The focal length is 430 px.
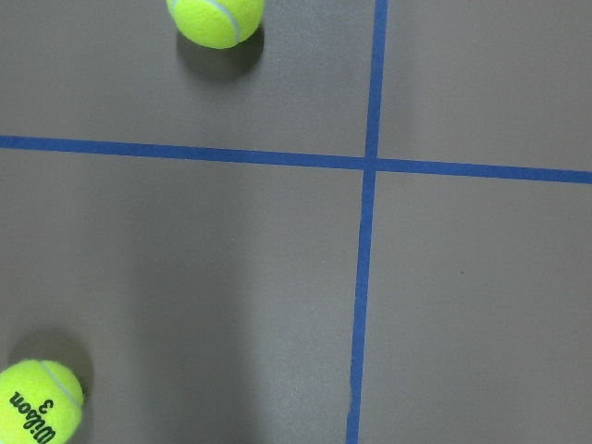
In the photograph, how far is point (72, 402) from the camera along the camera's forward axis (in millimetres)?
307

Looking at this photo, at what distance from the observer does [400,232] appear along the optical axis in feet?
1.149

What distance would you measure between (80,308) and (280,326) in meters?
0.163

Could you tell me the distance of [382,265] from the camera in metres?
0.351

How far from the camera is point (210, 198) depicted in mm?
346

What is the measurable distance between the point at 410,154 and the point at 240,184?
0.462ft

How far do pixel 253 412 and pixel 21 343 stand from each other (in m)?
0.197

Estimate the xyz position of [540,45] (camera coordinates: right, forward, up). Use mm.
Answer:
(199, 347, 143)

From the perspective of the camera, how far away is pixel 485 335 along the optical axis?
1.166ft

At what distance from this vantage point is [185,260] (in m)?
0.347

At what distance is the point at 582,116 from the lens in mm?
350

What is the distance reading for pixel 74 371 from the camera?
0.347 m

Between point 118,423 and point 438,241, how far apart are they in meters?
0.302

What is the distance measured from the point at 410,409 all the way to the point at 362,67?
28.4 cm

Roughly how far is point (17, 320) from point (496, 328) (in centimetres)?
39.3

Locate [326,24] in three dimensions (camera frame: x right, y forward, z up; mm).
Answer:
(25, 342, 157)

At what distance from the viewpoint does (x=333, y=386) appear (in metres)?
0.354

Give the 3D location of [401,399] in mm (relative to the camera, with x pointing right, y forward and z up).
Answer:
(88, 356, -149)
